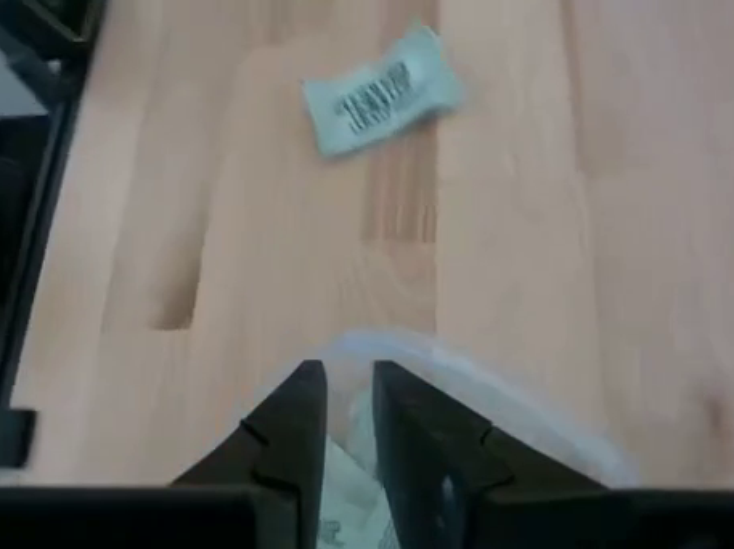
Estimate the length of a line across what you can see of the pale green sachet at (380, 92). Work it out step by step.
Real size ≈ 5.4 cm
Opposite edges: (316, 125), (444, 61)
Apparent size = √((444 - 316)² + (125 - 61)²) = 143 px
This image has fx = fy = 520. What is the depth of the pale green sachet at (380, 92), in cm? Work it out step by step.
Distance = focal length · real size / apparent size = 520 · 5.4 / 143 = 19.6 cm
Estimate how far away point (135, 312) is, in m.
0.224
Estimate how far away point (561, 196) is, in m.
0.169
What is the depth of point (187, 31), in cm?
26.3
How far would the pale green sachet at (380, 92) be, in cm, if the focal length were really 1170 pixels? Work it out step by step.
Distance = focal length · real size / apparent size = 1170 · 5.4 / 143 = 44.2 cm
